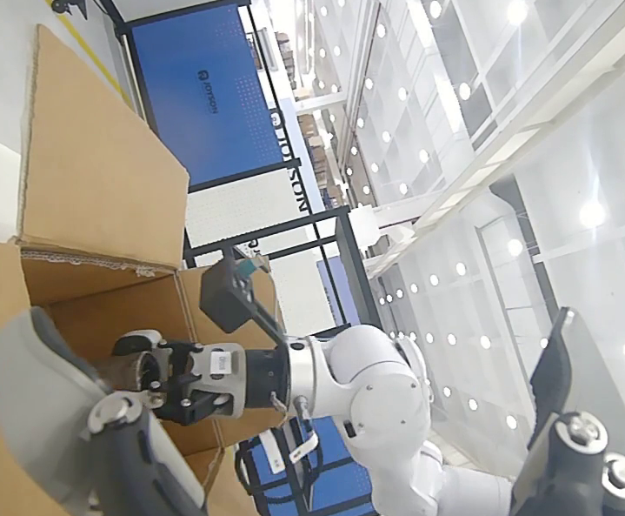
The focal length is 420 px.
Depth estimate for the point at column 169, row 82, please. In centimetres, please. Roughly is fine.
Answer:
Approximately 361 centimetres.
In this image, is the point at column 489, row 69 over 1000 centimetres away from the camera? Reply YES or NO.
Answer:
NO.
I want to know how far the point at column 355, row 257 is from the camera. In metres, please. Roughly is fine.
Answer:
Approximately 1.18 metres.
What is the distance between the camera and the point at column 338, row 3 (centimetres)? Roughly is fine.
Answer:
Approximately 536 centimetres.
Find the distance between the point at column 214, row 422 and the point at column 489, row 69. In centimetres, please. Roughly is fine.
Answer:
Approximately 565 centimetres.
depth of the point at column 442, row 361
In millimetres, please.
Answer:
Approximately 6754 millimetres.
